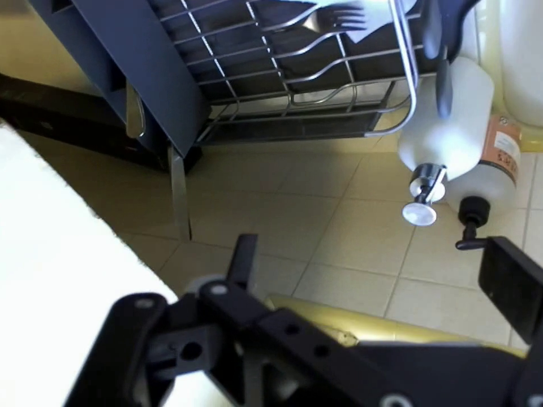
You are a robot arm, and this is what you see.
farther item, the point at [108, 387] vs the point at [162, 77] ... point at [162, 77]
real distance the point at [469, 385] to the point at [108, 387] (cm) ... 7.1
the point at [469, 385] observed depth (cm) ... 8.2
the point at [246, 170] vs the point at [337, 114] farther ... point at [246, 170]
estimated depth of the point at [53, 18] (cm) ... 45.0
the point at [199, 127] camera distance (cm) ... 57.3
Distance (the point at [199, 127], the point at [162, 77]) (cm) ... 8.4
